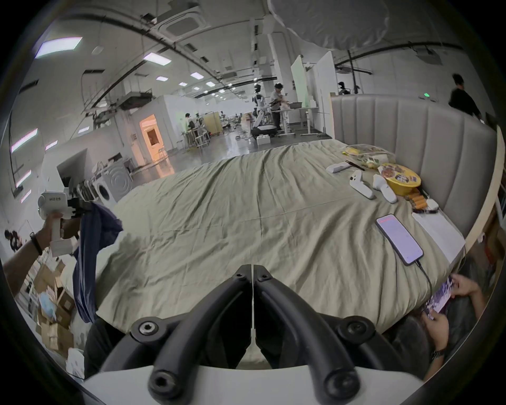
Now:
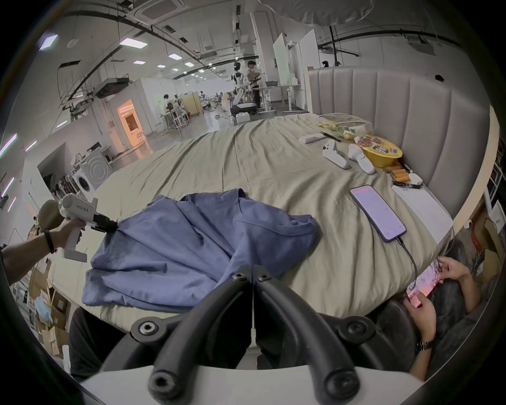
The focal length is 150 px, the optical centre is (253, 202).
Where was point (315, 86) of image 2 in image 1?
[338, 113]
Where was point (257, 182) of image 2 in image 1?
[292, 212]
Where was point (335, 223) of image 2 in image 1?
[364, 251]
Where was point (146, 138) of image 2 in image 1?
[167, 154]
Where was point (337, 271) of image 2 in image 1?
[367, 292]
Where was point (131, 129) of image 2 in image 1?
[152, 143]
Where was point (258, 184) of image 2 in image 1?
[294, 214]
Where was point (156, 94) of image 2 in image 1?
[178, 112]
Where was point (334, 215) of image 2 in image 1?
[363, 243]
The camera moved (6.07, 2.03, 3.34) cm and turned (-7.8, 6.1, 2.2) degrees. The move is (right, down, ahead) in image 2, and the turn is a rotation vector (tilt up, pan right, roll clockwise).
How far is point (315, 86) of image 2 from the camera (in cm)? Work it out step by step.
Match in image 1: (338, 113)
Lens distortion: too large to triangulate
Depth by eye ≈ 74.3 cm
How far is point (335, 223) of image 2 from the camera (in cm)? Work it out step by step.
Match in image 1: (364, 251)
Lens distortion: too large to triangulate
Depth by eye ≈ 27.1 cm
